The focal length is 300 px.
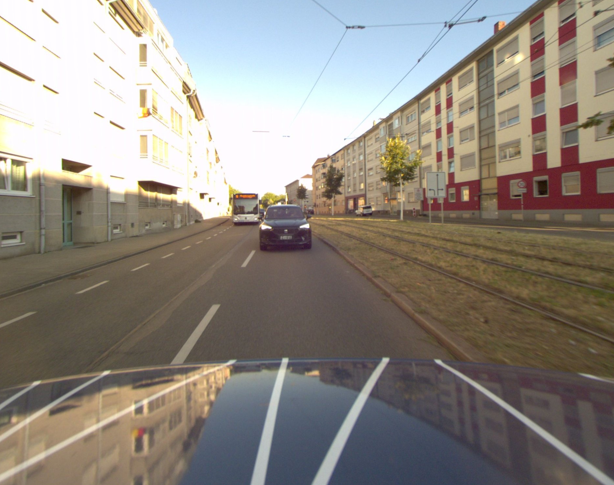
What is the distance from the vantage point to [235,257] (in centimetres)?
993

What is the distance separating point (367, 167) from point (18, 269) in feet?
179

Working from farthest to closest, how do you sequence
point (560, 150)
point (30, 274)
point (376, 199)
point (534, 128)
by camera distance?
point (376, 199) > point (534, 128) > point (560, 150) > point (30, 274)

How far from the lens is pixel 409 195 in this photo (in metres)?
42.4

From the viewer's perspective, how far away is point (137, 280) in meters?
7.05

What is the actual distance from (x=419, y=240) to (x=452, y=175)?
2511cm

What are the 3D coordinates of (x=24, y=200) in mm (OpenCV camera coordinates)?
(-9339, -1359, 9018)

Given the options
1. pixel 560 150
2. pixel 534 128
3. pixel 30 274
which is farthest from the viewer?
pixel 534 128

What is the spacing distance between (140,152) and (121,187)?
110 inches

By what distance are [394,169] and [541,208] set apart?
422 inches

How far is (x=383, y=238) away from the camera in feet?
40.3

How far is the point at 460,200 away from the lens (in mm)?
31940

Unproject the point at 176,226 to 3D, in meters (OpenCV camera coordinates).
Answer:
(-10.13, -1.26, 22.17)

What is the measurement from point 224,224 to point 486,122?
27.2 meters

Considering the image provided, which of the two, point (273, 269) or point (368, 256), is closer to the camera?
point (273, 269)

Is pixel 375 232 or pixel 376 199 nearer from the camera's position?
pixel 375 232

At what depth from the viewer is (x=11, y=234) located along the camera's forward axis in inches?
341

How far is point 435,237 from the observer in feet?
41.2

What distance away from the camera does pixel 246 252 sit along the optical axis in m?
11.0

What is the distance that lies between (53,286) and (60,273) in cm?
122

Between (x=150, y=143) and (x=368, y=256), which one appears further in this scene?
(x=150, y=143)

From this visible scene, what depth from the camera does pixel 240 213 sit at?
26.1 meters

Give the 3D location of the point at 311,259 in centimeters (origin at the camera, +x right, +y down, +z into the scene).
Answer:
(8, 48, 912)
